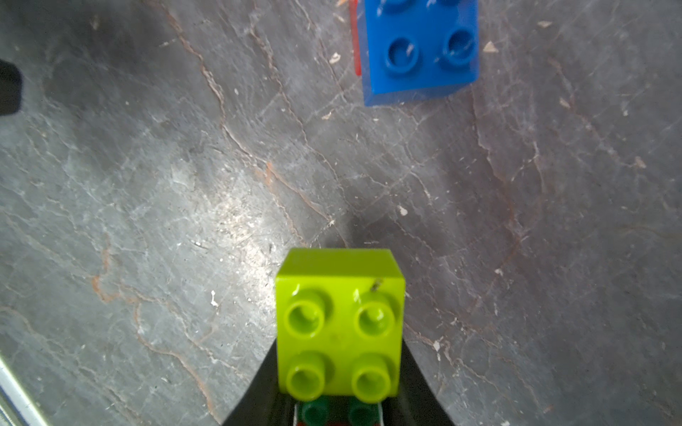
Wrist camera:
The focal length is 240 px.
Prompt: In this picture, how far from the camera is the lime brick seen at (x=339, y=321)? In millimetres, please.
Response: 65

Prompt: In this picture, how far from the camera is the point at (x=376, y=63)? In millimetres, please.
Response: 68

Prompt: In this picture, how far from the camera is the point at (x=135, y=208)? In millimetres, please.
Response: 113

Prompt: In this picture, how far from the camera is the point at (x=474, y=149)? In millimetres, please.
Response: 111

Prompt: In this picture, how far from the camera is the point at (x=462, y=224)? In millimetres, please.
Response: 116

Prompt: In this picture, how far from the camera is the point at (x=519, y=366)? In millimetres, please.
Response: 130

